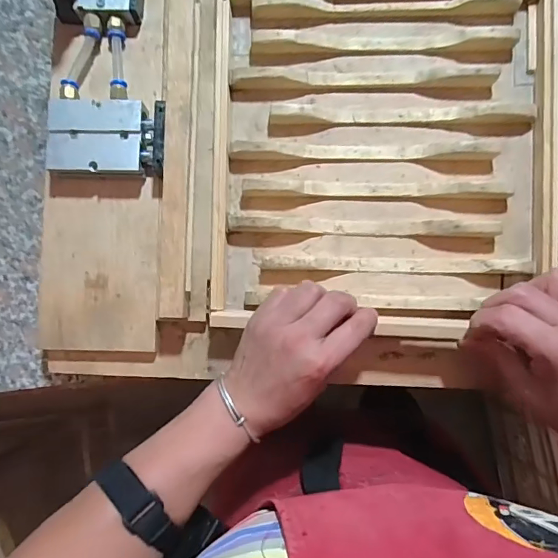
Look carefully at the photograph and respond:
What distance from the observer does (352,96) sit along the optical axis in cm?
41.8

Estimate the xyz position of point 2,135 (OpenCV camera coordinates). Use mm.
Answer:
(-285, -147, 452)

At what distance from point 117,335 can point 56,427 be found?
30.08 inches

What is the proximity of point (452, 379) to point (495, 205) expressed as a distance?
15.6 centimetres

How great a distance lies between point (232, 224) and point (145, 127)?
11.5 cm

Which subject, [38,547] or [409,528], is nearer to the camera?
[409,528]

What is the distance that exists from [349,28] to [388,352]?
289 millimetres

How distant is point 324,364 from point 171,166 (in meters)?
0.21

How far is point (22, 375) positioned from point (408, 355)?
0.38 meters

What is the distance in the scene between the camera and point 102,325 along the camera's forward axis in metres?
0.40

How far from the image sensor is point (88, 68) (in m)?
0.41

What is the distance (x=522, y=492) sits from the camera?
115.1 cm

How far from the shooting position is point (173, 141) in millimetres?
385

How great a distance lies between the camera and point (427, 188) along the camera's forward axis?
40.2 cm

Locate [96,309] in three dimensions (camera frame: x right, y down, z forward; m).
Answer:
(-0.167, 0.027, 0.403)

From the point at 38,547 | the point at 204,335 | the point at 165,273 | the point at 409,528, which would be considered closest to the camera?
the point at 409,528

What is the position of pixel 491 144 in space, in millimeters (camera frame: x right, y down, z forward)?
(175, -111, 399)

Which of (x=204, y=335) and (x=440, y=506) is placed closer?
(x=440, y=506)

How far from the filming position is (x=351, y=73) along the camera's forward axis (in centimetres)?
41.5

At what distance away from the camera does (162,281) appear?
1.250 feet

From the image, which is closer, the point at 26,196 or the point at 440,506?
the point at 440,506

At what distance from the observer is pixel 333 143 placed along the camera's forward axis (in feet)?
1.35

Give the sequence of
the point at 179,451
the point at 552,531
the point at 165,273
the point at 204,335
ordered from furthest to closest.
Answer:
the point at 204,335, the point at 165,273, the point at 179,451, the point at 552,531
